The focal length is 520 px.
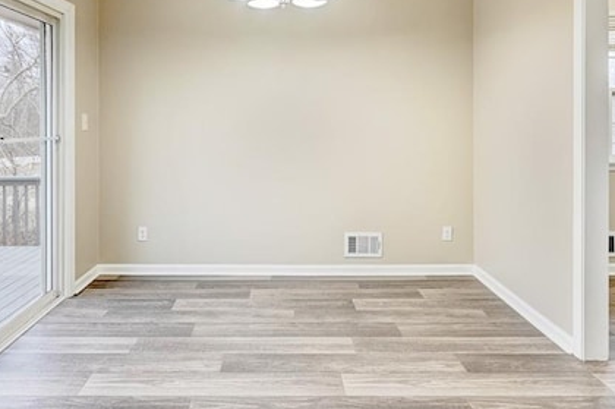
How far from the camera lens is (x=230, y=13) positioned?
4.33 metres

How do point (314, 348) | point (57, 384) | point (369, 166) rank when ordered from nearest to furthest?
1. point (57, 384)
2. point (314, 348)
3. point (369, 166)

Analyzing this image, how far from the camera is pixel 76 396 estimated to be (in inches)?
97.8

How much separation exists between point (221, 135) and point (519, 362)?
2.81 meters

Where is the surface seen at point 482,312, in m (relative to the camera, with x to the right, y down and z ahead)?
(1.22, 0.75, 3.77)

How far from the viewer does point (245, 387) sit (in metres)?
2.61

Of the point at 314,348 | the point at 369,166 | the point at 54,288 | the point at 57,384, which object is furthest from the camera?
the point at 369,166

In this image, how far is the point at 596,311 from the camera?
3039 mm

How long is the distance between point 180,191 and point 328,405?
256cm

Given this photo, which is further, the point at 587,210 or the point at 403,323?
the point at 403,323

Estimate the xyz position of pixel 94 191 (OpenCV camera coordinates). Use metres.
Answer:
(-1.84, -0.11, 4.35)

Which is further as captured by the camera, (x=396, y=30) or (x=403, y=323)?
(x=396, y=30)

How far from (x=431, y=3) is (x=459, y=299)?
2.46 meters

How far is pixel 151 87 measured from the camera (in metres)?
4.37

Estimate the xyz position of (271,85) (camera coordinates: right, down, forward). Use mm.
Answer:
(-314, -1029, 4419)

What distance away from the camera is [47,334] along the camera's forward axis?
3.21 m

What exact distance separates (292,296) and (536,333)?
168cm

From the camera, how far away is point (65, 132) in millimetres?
3779

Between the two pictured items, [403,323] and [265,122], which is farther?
[265,122]

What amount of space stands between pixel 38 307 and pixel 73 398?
4.25ft

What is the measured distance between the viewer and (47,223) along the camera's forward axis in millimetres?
3754

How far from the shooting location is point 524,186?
12.1ft

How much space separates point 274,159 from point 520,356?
2410 millimetres
